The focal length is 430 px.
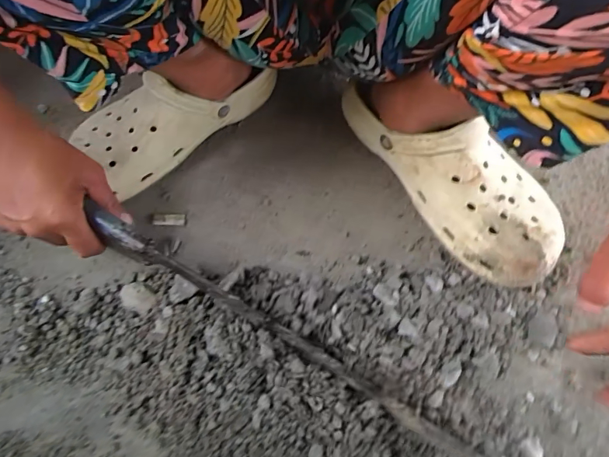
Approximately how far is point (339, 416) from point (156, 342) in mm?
153

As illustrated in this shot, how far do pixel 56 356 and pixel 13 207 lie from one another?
131 mm

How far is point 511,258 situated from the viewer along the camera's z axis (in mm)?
364

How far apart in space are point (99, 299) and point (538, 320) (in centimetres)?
37.7

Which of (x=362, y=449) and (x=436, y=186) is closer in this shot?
(x=362, y=449)

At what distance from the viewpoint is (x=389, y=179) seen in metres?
0.45

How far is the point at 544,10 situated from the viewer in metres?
0.20

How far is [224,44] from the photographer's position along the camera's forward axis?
13.36 inches

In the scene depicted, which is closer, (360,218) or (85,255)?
(85,255)

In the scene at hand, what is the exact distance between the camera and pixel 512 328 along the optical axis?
15.35 inches

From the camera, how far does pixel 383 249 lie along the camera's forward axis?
41.9 cm

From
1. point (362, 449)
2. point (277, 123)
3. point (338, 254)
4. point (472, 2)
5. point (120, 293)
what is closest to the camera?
point (472, 2)

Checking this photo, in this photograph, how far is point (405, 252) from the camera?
420mm

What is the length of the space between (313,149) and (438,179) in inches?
5.61

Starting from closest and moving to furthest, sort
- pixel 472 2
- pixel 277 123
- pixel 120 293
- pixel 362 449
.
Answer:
pixel 472 2, pixel 362 449, pixel 120 293, pixel 277 123

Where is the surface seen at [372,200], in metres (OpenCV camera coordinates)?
(0.066, -0.030, 0.445)

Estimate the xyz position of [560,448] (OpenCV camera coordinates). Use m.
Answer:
(0.188, 0.162, 0.367)

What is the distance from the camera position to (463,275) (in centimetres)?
41.0

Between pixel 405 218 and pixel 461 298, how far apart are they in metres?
0.09

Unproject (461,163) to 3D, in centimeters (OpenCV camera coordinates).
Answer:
(13.5, -5.9, 39.3)

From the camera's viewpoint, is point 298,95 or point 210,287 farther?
point 298,95

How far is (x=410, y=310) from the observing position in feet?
1.26

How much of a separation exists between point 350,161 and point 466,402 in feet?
0.80
